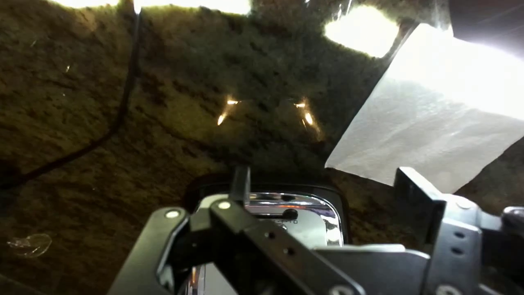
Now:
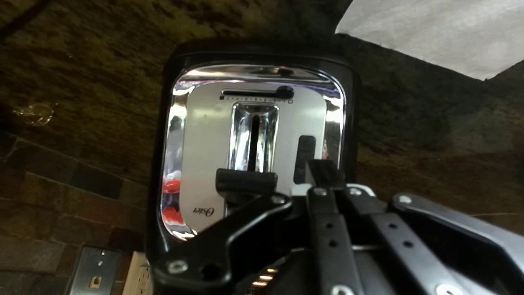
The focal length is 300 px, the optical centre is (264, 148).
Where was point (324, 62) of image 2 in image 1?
[317, 188]
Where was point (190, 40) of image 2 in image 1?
[206, 174]
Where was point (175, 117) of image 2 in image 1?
hidden
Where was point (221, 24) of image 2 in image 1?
[234, 161]
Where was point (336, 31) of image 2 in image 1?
[325, 166]
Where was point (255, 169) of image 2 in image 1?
hidden
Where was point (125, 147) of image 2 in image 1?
[113, 278]
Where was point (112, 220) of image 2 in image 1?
out of view
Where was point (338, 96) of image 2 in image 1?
[333, 216]
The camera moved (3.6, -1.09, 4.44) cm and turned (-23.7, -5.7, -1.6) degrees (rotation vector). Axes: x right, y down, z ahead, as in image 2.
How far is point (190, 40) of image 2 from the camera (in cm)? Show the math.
Same point in image 1: (206, 174)
Lens distortion: small
Without the rotation = (206, 174) rotated by (23.7, 5.7, 1.6) degrees = (236, 45)
Parallax in x = 236 − 190 = 46 px
Pixels from centre = 236 − 264 = -28 px
Depth = (focal length × move right − pixels from centre × move ahead) / parallax = (300 × 3.6 − (-28) × 4.44) / 46 = (1080 − (-124.32)) / 46 = 1204.32 / 46 = 26.2 cm
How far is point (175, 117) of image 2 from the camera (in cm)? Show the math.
Same point in image 1: hidden, so can't triangulate
Depth by eye ≈ 22.9 cm
